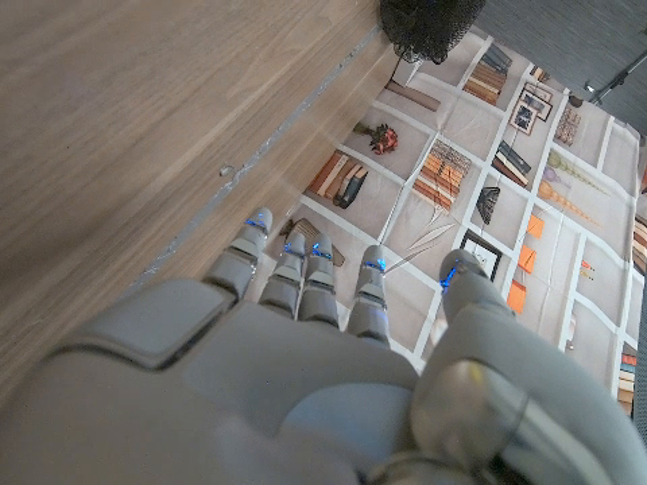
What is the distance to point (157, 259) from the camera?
0.268m

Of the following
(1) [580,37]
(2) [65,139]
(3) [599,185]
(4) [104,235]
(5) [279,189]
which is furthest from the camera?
(1) [580,37]

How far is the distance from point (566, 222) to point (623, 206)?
235 millimetres

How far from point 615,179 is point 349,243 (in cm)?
85.8

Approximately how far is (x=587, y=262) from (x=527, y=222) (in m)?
0.179

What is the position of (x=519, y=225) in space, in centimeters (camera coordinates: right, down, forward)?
(48.7, -3.8, 71.6)

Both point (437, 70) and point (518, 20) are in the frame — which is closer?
point (437, 70)

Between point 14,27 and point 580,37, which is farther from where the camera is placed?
point 580,37

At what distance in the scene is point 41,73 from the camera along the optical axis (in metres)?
0.121

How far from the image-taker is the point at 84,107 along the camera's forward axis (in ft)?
0.466

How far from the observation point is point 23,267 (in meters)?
0.158

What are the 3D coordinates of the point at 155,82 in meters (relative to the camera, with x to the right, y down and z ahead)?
(-0.089, -0.079, 0.168)

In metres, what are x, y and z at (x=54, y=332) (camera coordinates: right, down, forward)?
(-0.175, 0.055, 0.205)

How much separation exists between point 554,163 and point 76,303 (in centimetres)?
104.9

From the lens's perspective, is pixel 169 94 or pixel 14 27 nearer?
pixel 14 27

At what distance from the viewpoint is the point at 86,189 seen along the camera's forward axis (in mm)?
166

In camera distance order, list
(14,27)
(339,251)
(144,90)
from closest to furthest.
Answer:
(14,27), (144,90), (339,251)

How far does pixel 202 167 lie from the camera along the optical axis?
0.254 m

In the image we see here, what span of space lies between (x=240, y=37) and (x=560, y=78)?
2217 mm

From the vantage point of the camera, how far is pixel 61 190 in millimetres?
154

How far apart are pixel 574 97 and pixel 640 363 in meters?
1.169

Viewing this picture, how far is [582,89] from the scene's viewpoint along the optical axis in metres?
1.684

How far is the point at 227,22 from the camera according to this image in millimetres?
189
